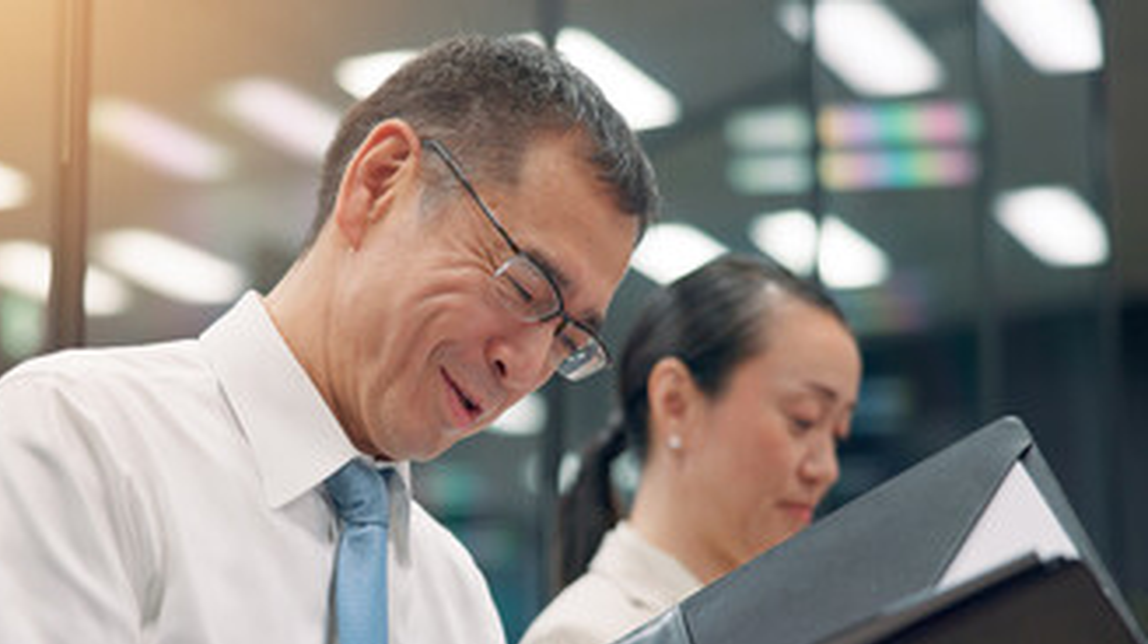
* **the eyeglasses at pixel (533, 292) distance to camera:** 1.35 m
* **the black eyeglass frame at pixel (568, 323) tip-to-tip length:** 0.16 m
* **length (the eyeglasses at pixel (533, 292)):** 0.15 m
